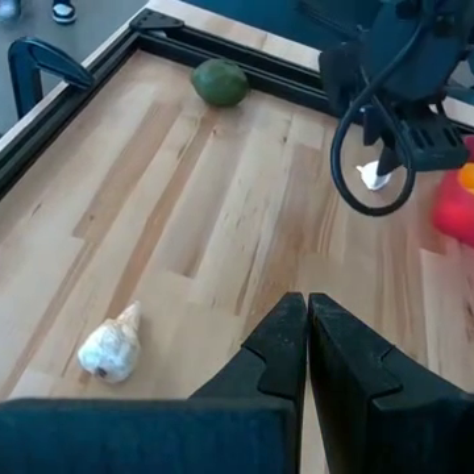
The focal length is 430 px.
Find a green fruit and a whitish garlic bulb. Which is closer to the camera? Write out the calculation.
Green fruit: at (219, 79), depth ≈ 51.6 cm
Whitish garlic bulb: at (107, 354), depth ≈ 28.3 cm
Comparison: 28.3 < 51.6
Closer to the camera: whitish garlic bulb
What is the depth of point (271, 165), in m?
0.50
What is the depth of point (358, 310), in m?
0.40
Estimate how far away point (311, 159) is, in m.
0.53
